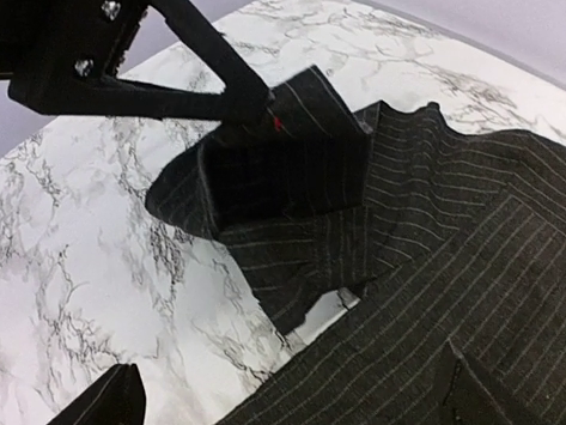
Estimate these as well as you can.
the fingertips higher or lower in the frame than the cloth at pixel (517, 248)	lower
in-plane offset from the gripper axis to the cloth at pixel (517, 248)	166 millimetres to the right, 65 millimetres down
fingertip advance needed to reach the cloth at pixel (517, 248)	142 millimetres
